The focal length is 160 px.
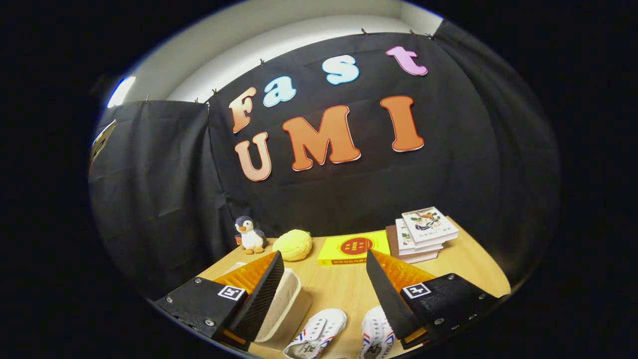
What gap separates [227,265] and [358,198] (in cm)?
74.2

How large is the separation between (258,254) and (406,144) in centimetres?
91.3

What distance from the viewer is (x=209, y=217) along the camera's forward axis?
0.941 metres

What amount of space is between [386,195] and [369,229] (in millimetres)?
223

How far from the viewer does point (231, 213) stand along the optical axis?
1.039 m

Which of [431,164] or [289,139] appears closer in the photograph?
[431,164]

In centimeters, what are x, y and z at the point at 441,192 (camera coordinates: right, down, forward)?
(56.8, 3.5, 65.3)

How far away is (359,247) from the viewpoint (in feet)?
1.782

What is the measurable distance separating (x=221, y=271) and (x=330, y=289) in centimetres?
50.1

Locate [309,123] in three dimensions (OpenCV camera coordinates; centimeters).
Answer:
(-7.5, -35.8, 76.7)

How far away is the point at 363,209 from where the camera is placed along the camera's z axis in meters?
0.787

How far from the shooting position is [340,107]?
703 millimetres

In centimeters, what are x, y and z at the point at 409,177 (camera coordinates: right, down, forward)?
(39.4, -4.7, 69.0)

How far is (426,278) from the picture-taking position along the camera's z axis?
8.0cm

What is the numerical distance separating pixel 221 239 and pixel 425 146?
1.404 m

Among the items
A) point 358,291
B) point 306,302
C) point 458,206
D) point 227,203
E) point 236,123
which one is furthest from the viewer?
point 227,203

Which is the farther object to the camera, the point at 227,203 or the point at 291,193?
the point at 227,203

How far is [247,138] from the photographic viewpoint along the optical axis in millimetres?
907

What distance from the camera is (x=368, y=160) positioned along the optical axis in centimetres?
73.0

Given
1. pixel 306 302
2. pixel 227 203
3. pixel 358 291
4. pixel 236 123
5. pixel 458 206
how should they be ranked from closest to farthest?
pixel 306 302 < pixel 358 291 < pixel 458 206 < pixel 236 123 < pixel 227 203

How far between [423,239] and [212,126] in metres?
1.502

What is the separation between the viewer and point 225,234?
98.0cm

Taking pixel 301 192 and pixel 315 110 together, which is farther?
pixel 301 192
